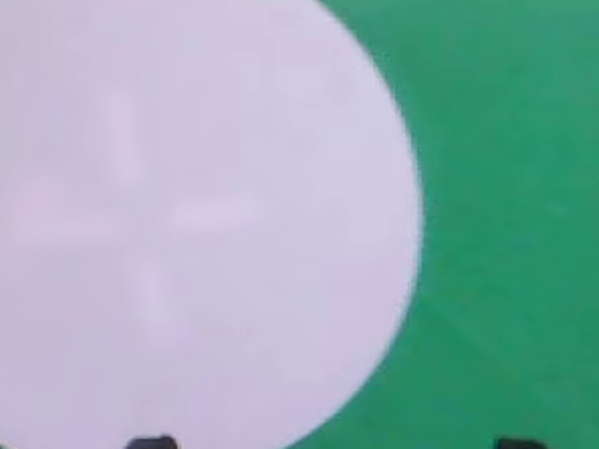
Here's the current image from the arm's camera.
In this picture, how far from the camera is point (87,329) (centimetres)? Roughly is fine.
21 centimetres

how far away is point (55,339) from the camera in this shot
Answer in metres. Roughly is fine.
0.21 metres

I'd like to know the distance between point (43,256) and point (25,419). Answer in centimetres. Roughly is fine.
4 centimetres

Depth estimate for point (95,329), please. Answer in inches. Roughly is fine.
8 inches

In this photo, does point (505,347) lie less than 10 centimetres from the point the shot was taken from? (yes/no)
No

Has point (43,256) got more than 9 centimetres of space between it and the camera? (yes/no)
Yes

